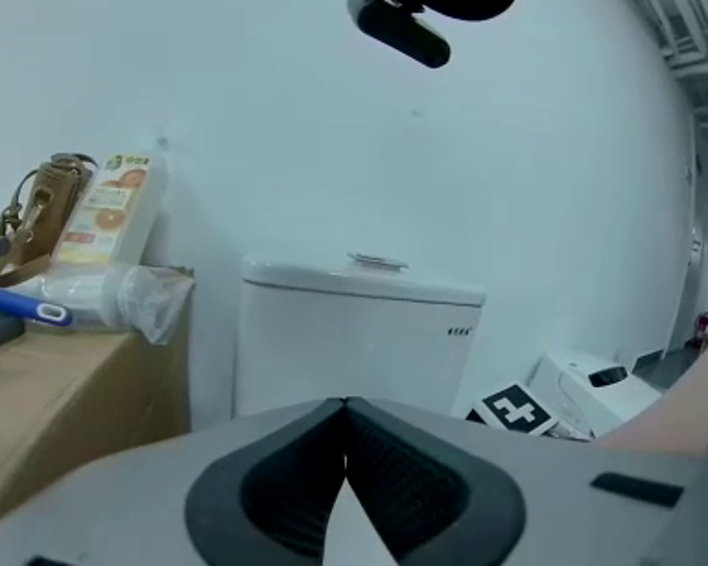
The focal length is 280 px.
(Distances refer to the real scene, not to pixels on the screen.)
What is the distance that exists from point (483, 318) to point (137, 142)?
843 mm

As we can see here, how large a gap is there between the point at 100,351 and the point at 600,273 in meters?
1.263

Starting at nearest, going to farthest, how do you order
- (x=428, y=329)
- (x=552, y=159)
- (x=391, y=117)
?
(x=428, y=329) → (x=391, y=117) → (x=552, y=159)

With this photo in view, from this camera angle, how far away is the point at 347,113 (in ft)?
1.575

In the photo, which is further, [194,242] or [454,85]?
[454,85]

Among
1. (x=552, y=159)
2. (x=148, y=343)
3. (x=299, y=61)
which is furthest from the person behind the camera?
(x=552, y=159)

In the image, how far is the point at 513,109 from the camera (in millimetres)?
586

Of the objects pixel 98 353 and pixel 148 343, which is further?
pixel 148 343

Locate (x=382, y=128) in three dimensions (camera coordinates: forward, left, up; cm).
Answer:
(50.5, -5.9, 30.7)

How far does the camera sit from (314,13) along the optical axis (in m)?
0.416

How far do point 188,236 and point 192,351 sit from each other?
21.8 cm

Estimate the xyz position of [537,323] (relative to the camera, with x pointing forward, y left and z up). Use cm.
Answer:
(74.7, -54.5, -12.5)

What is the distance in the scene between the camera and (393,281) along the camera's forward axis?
0.346 m

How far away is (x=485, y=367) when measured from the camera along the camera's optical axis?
71.5 centimetres

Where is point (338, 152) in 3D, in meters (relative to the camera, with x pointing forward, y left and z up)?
(0.491, 0.029, 0.247)

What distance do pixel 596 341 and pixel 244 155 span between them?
1314mm

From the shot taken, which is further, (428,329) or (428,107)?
(428,107)

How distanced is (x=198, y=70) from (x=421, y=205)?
510 millimetres

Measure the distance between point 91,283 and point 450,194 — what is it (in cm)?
62.4

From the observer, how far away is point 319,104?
0.462 metres

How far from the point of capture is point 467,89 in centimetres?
54.0

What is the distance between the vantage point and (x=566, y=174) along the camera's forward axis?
0.681 meters

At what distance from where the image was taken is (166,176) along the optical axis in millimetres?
361
